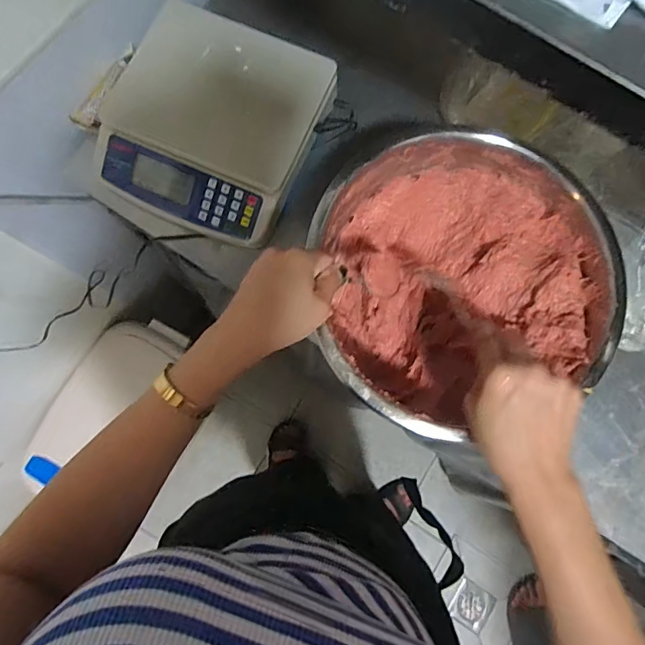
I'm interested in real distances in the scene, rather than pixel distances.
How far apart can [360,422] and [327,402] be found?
10.5 cm

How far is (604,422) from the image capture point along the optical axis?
514 mm

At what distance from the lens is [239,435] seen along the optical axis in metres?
1.266

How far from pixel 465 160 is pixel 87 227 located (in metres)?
0.470

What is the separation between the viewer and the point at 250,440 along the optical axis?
1.267 meters

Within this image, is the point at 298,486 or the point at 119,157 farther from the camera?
the point at 298,486

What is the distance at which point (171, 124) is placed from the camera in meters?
0.501

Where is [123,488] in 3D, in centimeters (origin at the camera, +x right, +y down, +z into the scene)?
(-13.5, 11.1, 32.6)

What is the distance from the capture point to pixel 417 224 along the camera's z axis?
19.75 inches

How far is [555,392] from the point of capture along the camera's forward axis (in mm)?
319

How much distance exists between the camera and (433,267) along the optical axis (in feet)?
1.597

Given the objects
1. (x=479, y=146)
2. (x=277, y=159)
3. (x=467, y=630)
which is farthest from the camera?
(x=467, y=630)

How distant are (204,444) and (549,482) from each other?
1.063 m

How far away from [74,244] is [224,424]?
30.01 inches

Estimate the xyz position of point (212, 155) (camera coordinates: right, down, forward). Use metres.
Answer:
(-0.122, -0.187, 0.504)

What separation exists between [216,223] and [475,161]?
28.5 cm

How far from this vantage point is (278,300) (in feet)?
1.118

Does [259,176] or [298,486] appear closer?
[259,176]

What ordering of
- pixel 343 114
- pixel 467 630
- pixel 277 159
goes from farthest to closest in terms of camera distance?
pixel 467 630, pixel 343 114, pixel 277 159

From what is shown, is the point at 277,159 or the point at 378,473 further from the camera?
the point at 378,473

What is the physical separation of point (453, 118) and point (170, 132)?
32.2 cm

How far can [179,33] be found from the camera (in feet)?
1.632

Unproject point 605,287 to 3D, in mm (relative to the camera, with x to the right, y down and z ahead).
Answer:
(262, -34, 418)
